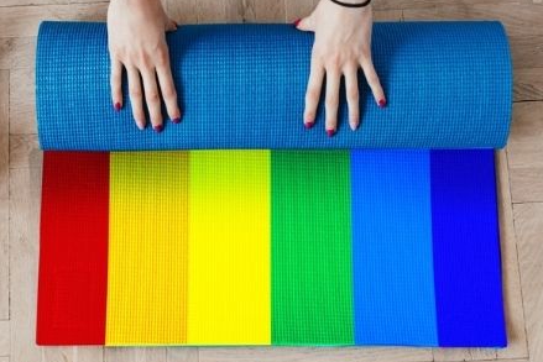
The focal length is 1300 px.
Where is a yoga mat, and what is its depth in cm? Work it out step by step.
Position in the image: (273, 80)
Opposite edges: (36, 92), (511, 88)
Size in the image = √((511 − 36)² + (92 − 88)²) = 475 px
True size ≈ 57.4 cm
Distance = focal length × true size / size in the image = 1300 × 57.4 / 475 = 157.1 cm
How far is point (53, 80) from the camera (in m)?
1.573
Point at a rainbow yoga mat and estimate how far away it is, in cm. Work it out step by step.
Position in the image: (271, 218)
Opposite edges: (41, 221), (494, 218)
Size in the image = √((494 − 41)² + (221 − 218)²) = 453 px
True size ≈ 58.7 cm
Distance = focal length × true size / size in the image = 1300 × 58.7 / 453 = 168.5 cm
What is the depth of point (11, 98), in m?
1.757
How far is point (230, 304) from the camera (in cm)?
167.4
